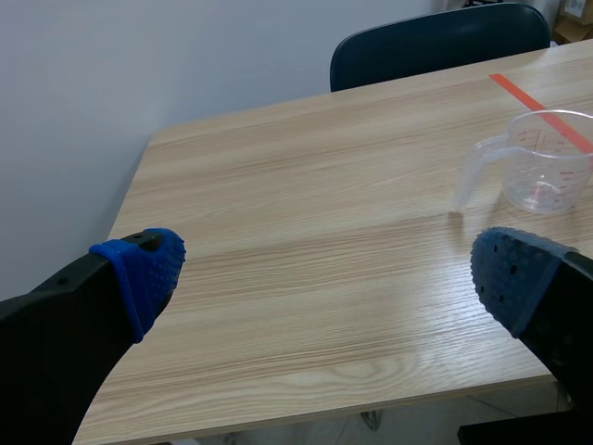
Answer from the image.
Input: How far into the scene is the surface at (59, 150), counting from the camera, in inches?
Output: 22.3in
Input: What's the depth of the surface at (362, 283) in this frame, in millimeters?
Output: 379mm
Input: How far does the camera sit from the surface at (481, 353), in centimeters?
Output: 30.6cm
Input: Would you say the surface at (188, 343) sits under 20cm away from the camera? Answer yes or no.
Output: no
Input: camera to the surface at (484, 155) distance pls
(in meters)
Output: 0.386m
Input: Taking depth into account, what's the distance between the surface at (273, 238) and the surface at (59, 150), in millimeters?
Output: 390mm
